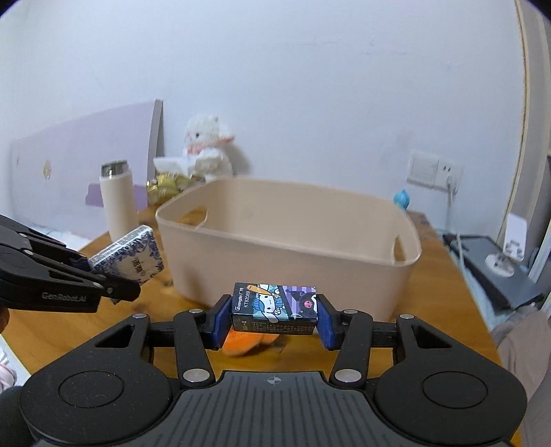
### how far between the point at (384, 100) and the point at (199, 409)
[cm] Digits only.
72.7

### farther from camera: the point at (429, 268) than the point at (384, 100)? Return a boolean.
false

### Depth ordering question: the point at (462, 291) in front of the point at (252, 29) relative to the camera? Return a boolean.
true

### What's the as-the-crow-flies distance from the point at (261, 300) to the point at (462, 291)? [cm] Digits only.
39.6

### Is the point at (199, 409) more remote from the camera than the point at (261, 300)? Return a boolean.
false

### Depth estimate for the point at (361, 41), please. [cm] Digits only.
49.8

